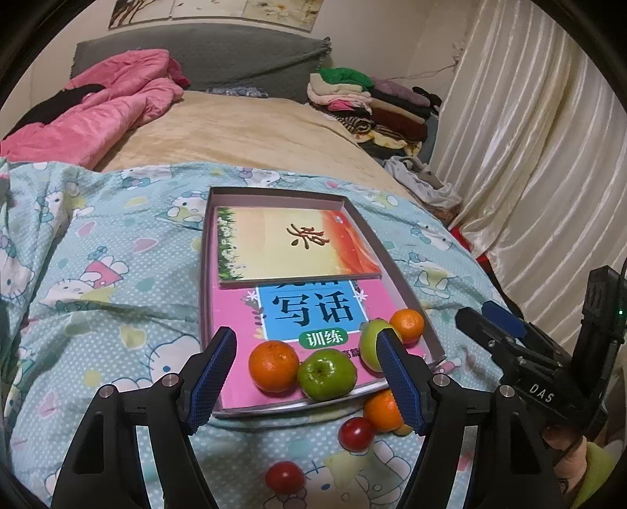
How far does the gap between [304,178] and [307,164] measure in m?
0.121

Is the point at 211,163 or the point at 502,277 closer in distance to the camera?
the point at 211,163

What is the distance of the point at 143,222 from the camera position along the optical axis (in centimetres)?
26.2

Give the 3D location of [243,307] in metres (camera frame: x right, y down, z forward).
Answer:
(-0.065, 0.039, 0.232)

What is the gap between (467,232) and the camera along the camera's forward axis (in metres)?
1.253

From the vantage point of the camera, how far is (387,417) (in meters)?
0.166

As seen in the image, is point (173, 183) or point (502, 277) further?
point (502, 277)

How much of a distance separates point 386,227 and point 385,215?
3.6cm

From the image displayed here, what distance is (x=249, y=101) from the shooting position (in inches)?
44.06

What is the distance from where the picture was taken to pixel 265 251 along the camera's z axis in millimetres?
282

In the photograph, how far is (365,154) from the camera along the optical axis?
810 mm

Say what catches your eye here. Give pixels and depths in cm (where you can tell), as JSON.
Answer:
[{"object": "pink duvet", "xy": [98, 114]}, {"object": "round green apple", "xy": [326, 374], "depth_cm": 15.7}, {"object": "pink book", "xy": [235, 321], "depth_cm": 21.9}, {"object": "shallow grey cardboard tray", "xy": [408, 292], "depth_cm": 27.4}, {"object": "cream-and-orange book", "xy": [298, 243], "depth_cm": 30.8}, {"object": "pale blue quilt", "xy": [98, 298]}]

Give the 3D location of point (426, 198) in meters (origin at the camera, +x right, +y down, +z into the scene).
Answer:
(0.664, -0.393, 1.208)

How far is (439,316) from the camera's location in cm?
30.4

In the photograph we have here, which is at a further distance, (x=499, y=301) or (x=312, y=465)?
(x=499, y=301)

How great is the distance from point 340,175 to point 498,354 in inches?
21.01

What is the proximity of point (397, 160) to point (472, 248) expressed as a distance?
0.750 meters

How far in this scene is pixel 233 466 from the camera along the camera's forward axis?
0.123 meters
